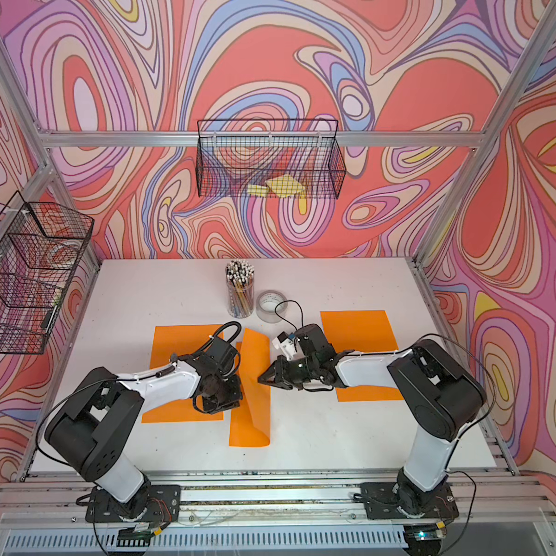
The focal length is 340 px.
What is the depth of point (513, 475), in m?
0.82
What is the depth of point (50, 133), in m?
0.89
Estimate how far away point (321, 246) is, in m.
1.24
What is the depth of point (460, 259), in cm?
104.8
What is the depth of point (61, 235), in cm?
102.0
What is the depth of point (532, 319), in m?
0.78
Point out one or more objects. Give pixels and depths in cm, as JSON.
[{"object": "yellow sticky notes", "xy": [284, 185], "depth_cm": 93.1}, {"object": "clear cup of pencils", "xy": [239, 274], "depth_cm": 94.7}, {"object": "aluminium frame rail", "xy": [89, 514], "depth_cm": 73.2}]
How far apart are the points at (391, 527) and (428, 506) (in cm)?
9.7
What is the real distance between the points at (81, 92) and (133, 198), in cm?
31.3
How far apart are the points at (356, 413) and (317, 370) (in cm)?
22.6
